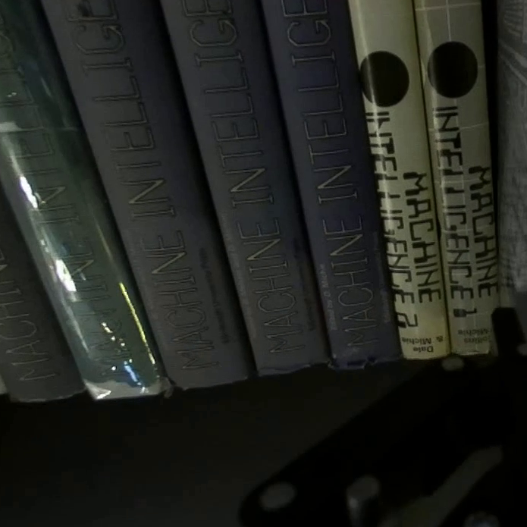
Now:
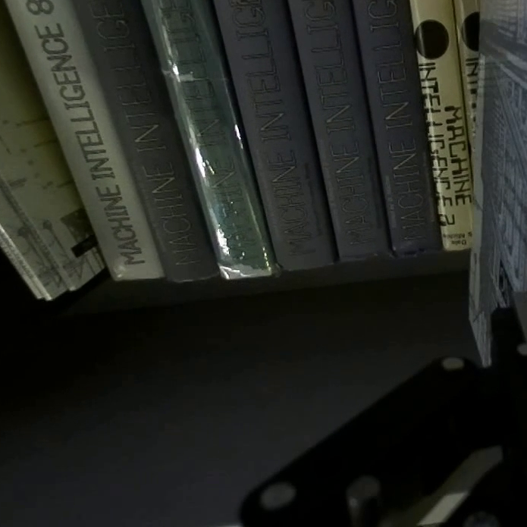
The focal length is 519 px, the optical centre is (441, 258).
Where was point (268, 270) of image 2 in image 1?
[154, 387]
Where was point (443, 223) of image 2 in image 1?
[403, 324]
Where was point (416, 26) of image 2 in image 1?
[362, 58]
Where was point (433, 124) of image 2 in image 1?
[387, 196]
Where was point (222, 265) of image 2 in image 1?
[88, 382]
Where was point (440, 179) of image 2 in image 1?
[398, 268]
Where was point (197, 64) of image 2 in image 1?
[24, 107]
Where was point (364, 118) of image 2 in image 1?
[287, 187]
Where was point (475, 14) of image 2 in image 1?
[448, 44]
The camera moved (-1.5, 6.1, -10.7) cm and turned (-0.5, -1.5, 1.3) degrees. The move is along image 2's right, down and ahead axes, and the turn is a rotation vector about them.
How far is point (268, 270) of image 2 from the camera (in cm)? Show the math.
Match in image 1: (154, 387)
Lens distortion: small
Corrected for the turn = (154, 387) rotated by (0.5, 1.5, -1.3) degrees = (175, 387)
Parallax in y = 387 - 270 = 117 px
Pixels from centre = 387 - 258 = 129 px
Depth = (focal length * move down - pixels from centre * move ahead) / parallax = (519 * 6.1 - 129 * (-10.7)) / 117 = (3165.9 - (-1380.3)) / 117 = 4546.2 / 117 = 38.9 cm
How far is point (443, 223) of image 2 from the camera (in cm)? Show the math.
Match in image 1: (403, 324)
Lens distortion: small
Corrected for the turn = (403, 324) rotated by (0.5, 1.5, -1.3) degrees = (418, 320)
Parallax in y = 320 - 223 = 97 px
Pixels from centre = 320 - 258 = 62 px
Depth = (focal length * move down - pixels from centre * move ahead) / parallax = (519 * 6.1 - 62 * (-10.7)) / 97 = (3165.9 - (-663.4)) / 97 = 3829.3 / 97 = 39.5 cm
